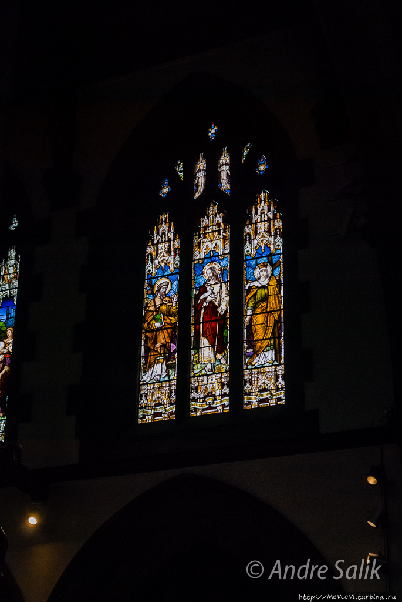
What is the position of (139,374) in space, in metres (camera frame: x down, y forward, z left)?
(0.67, 8.41, 0.56)

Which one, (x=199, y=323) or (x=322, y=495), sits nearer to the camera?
(x=322, y=495)

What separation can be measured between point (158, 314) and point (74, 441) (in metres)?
1.42

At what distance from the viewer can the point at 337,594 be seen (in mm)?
6586

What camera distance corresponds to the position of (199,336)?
8336 mm

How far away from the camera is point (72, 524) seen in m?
7.59

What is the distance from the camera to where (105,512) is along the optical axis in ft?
24.7

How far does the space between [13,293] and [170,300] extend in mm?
1735

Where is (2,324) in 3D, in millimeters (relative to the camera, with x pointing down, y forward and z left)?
(230, 9133, 1977)

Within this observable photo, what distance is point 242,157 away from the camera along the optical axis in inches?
355

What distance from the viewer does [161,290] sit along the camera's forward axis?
8711 millimetres

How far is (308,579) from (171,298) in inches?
117

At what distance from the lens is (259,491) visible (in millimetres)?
7156

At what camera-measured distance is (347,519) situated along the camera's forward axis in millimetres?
6789

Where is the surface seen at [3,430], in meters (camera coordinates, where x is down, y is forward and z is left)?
(1.20, 8.49, 1.83)

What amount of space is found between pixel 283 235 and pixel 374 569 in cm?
314

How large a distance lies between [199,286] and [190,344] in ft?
1.93

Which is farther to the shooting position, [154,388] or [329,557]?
[154,388]

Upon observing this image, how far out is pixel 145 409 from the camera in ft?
27.0

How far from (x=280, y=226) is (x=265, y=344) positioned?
118 centimetres
